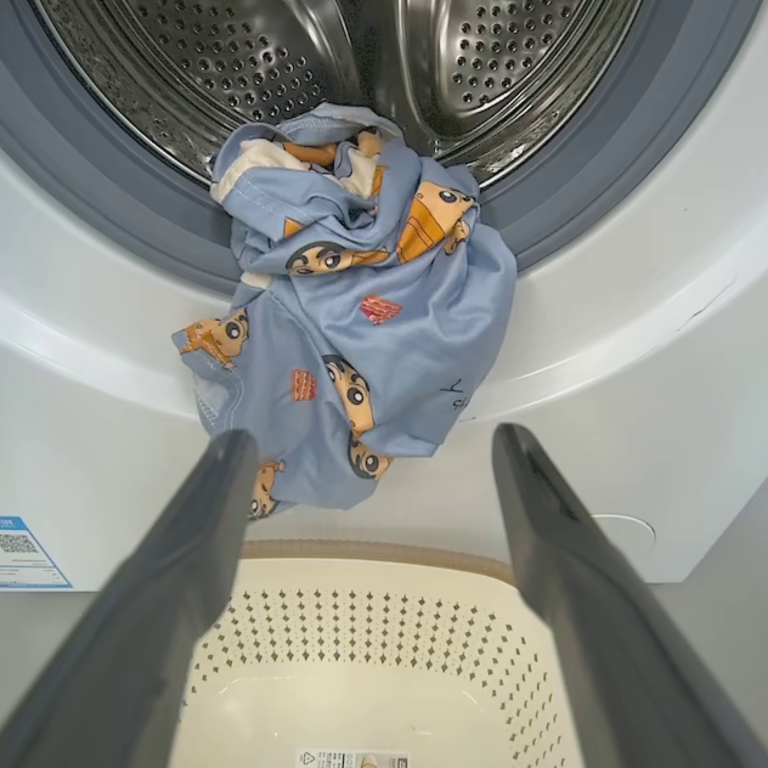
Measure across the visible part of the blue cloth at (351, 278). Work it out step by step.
Actual size ≈ 24.6 cm
Opposite edges: (299, 502), (388, 122)
Size in the image = √((388 − 299)² + (502 − 122)²) = 390 px
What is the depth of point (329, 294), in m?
0.273
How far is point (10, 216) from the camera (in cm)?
27.0
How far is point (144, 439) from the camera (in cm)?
34.9
